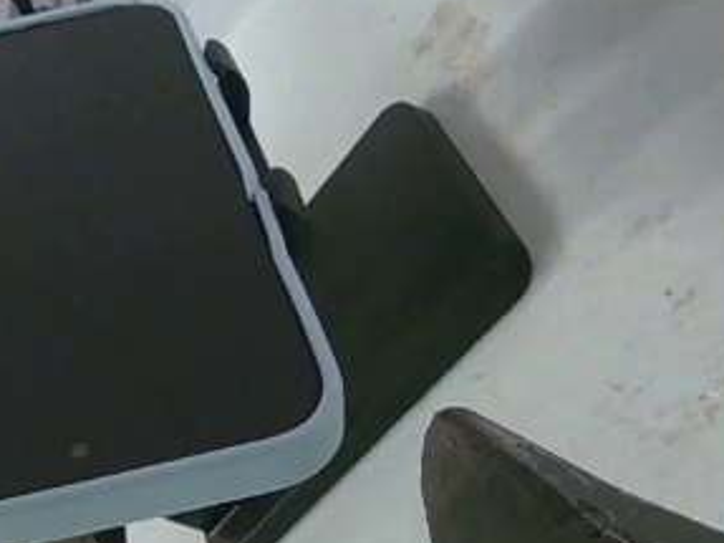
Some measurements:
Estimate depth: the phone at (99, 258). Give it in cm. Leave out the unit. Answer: 20.1
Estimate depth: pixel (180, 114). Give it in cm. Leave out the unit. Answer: 23.6
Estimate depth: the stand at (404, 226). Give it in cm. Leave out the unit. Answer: 26.9
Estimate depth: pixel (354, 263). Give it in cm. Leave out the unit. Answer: 27.7
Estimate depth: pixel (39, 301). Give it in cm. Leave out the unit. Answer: 19.3
